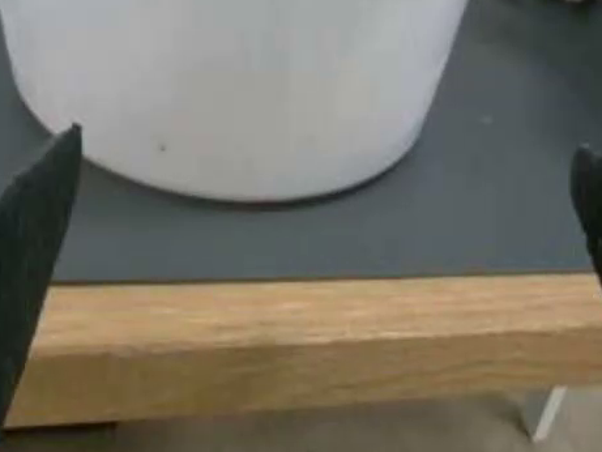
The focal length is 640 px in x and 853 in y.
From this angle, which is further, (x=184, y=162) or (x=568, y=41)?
(x=568, y=41)

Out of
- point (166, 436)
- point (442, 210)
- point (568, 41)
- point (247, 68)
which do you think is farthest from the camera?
point (166, 436)

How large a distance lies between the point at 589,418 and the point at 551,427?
9.6cm

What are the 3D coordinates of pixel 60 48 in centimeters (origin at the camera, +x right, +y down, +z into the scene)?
(-7.9, -4.4, 20.3)

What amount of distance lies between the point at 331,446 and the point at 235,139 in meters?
0.993

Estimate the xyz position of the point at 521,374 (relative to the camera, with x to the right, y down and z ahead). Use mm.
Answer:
(78, 39, 231)

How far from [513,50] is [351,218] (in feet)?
0.641

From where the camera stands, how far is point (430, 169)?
0.899 feet

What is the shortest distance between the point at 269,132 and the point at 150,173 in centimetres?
4.3

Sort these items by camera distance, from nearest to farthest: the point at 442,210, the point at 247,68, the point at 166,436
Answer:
the point at 247,68
the point at 442,210
the point at 166,436

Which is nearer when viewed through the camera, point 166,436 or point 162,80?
point 162,80

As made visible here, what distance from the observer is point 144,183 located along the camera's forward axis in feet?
0.746

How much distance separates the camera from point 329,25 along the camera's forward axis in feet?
0.637

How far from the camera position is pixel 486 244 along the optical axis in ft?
0.799

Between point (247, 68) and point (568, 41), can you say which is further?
point (568, 41)

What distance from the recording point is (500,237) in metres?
0.248

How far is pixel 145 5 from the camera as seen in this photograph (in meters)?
0.182

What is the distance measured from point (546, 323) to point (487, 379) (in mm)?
25

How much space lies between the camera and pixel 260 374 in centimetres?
20.8

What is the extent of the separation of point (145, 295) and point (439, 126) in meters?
0.160

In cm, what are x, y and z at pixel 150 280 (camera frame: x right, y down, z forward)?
(-4.9, 1.3, 20.5)

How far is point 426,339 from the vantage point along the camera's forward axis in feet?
0.702

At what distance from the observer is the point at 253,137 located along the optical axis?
21.2 centimetres
